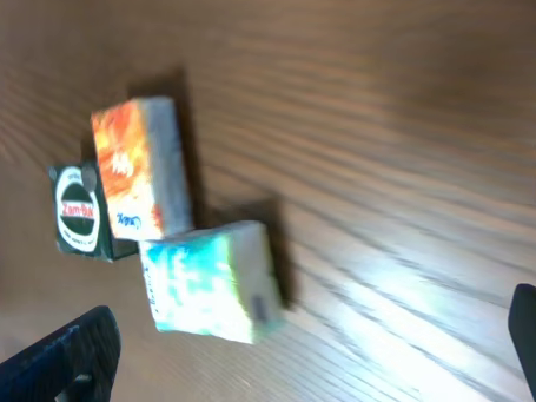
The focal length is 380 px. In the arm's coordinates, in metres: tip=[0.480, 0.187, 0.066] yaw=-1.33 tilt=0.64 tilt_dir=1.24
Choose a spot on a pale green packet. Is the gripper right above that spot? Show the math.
Pale green packet: at (207, 267)
Spot straight below the gripper: (398, 258)
Gap right in the image ≈ -0.076 m
Gap up in the image ≈ -0.008 m
Image right, in the arm's axes = (cos(yaw), sin(yaw)) = (cos(-1.33), sin(-1.33)) = (0.238, -0.971)
Image up, in the arm's axes = (-sin(yaw), cos(yaw)) = (0.971, 0.238)
Move = gap right × image right + gap up × image up = -0.076 × (0.238, -0.971) + (-0.008) × (0.971, 0.238) = (-0.026, 0.072) m
Goal = tip + move = (0.480, 0.187) + (-0.026, 0.072) = (0.454, 0.259) m
Length of the move = √((-0.026)² + 0.072²) = 0.077 m
Lined up (within 0.02 m)? 0.077 ≥ 0.02, so no
